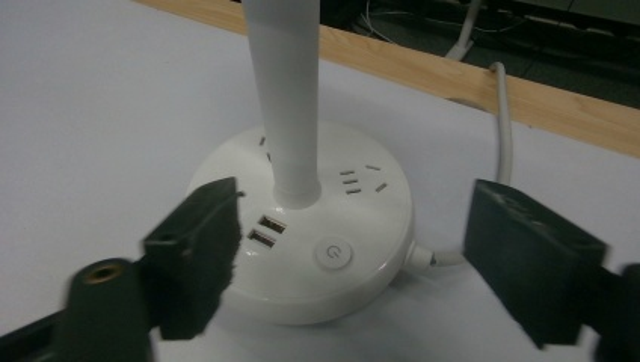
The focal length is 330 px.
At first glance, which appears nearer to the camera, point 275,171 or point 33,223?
point 275,171

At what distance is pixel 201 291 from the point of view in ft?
0.229

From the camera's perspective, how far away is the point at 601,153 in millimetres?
229

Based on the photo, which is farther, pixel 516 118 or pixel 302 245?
pixel 516 118

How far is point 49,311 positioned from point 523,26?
2.321 metres

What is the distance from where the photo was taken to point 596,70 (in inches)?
62.40

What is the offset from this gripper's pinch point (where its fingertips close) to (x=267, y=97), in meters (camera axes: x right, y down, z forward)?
(-0.027, -0.036, 0.004)

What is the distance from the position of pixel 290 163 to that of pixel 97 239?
4.99 inches

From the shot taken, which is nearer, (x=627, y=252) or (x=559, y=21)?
(x=627, y=252)

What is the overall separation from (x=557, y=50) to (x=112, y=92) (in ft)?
6.876

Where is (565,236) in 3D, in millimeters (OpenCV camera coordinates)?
(50, 11, 66)

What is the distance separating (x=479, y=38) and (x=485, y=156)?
1.875 m

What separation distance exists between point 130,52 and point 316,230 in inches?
11.02

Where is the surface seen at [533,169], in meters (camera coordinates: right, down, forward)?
(0.143, -0.007, 0.217)

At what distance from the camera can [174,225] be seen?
0.230 feet

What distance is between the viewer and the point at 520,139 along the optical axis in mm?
236

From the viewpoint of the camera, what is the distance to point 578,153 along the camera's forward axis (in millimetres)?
228

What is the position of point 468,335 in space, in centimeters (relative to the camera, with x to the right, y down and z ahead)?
(6.9, 7.2, 15.0)

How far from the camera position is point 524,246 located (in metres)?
0.072

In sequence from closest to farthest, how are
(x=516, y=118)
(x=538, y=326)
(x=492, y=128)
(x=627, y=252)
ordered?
(x=538, y=326)
(x=627, y=252)
(x=492, y=128)
(x=516, y=118)

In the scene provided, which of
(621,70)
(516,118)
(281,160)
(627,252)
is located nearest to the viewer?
(281,160)

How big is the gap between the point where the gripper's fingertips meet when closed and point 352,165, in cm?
6.9

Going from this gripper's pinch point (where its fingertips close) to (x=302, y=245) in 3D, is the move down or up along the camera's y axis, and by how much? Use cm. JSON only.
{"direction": "down", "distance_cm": 2.2}

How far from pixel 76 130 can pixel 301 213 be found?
7.79 inches

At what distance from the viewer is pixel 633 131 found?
27.3 centimetres

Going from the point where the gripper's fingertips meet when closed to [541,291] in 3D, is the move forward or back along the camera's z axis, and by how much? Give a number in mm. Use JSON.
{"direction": "back", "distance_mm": 44}

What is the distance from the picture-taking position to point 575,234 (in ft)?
0.218
